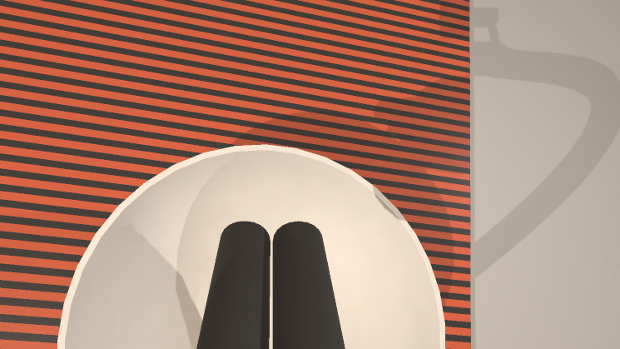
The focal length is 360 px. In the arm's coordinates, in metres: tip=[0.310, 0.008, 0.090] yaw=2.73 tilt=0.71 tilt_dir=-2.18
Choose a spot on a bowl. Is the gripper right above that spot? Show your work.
Bowl: pixel (173, 256)
Spot straight below the gripper: (236, 253)
Offset right in the image ≈ -0.038 m
Offset up in the image ≈ -0.002 m
Image right, in the arm's axes = (cos(yaw), sin(yaw)) = (cos(2.73), sin(2.73)) = (-0.916, 0.400)
Image up, in the arm's axes = (-sin(yaw), cos(yaw)) = (-0.400, -0.916)
Move = offset right × image right + offset up × image up = -0.038 × (-0.916, 0.400) + (-0.002) × (-0.400, -0.916) = (0.036, -0.013) m
Goal = tip + move = (0.310, 0.008) + (0.036, -0.013) = (0.346, -0.005) m
Distance to move = √(0.036² + (-0.013)²) = 0.038 m
Lined up (within 0.02 m)? 0.038 ≥ 0.02, so no
